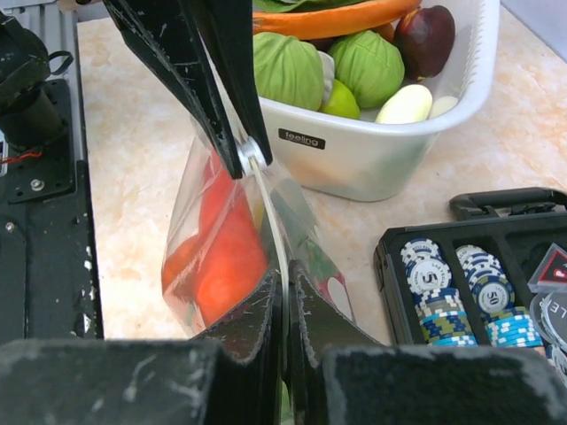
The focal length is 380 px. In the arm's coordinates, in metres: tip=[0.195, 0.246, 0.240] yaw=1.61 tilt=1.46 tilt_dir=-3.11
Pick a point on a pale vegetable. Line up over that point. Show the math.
Pale vegetable: at (406, 110)
Going straight down, the gripper lands at: (279, 380)
Error right in the image ≈ 0.138 m
Error up in the image ≈ 0.282 m
Image right, in the arm's axes = (cos(yaw), sin(yaw)) = (cos(1.61), sin(1.61)) = (-0.039, 0.999)
Image up, in the arm's axes = (-sin(yaw), cos(yaw)) = (-0.999, -0.039)
Move = error right · image right + error up · image up = 0.138 · (-0.039, 0.999) + 0.282 · (-0.999, -0.039) = (-0.287, 0.127) m
Goal = tip + move = (0.195, 0.246) + (-0.287, 0.127) = (-0.092, 0.373) m
Distance to move = √((-0.287)² + 0.127²) = 0.314 m
Lined up to begin with (within 0.02 m)? 0.314 ≥ 0.02, so no
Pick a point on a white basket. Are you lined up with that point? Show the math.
White basket: at (361, 168)
Going straight down, the gripper lands at: (279, 380)
Error right in the image ≈ 0.073 m
Error up in the image ≈ 0.176 m
Image right, in the arm's axes = (cos(yaw), sin(yaw)) = (cos(1.61), sin(1.61)) = (-0.039, 0.999)
Image up, in the arm's axes = (-sin(yaw), cos(yaw)) = (-0.999, -0.039)
Move = error right · image right + error up · image up = 0.073 · (-0.039, 0.999) + 0.176 · (-0.999, -0.039) = (-0.179, 0.066) m
Goal = tip + move = (0.195, 0.246) + (-0.179, 0.066) = (0.016, 0.312) m
Distance to move = √((-0.179)² + 0.066²) = 0.191 m
Lined up (within 0.02 m)? 0.191 ≥ 0.02, so no
